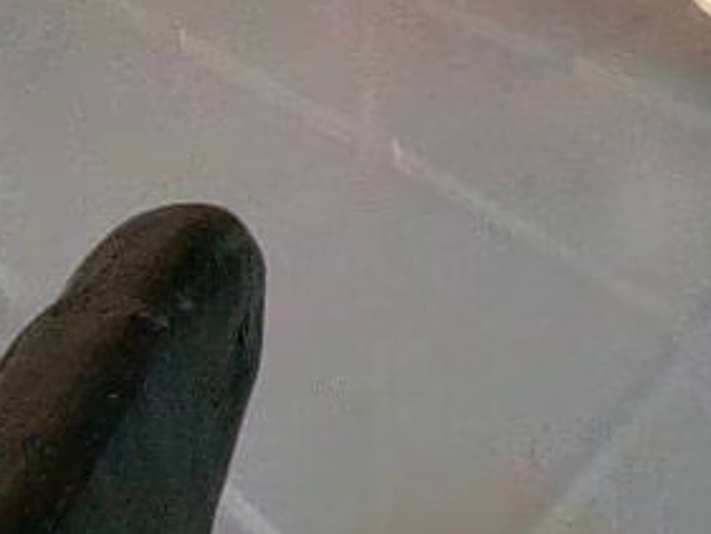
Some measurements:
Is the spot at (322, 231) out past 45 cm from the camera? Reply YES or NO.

NO

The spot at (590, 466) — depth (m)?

Its depth is about 0.168 m.

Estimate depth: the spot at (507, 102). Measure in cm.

It's 30.3 cm away.

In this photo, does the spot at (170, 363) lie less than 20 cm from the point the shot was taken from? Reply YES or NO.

YES

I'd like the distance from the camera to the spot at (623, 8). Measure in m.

The camera is 0.399 m from the spot at (623, 8).

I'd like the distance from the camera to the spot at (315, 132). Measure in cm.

It's 27.6 cm away.

